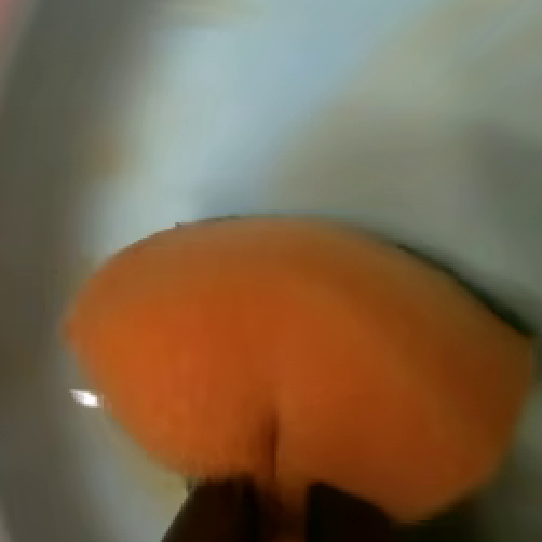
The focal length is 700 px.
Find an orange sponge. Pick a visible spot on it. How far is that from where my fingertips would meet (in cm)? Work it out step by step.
Where the fingertips would meet: pixel (279, 468), depth ~ 9.5 cm
Orange sponge: pixel (301, 361), depth ~ 8.5 cm
Ahead = object depth - fingertip depth = 8.5 - 9.5 = -1.0 cm
Right of the fingertips ~ 0.3 cm
Down from the fingertips ~ -1.7 cm
Straight-line distance = sqrt(ahead**2 + right**2 + down**2) = sqrt((-1.0)**2 + 0.3**2 + (-1.7)**2) = 2.0 cm
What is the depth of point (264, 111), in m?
0.097
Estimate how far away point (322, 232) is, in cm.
9.5
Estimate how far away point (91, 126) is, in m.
0.102
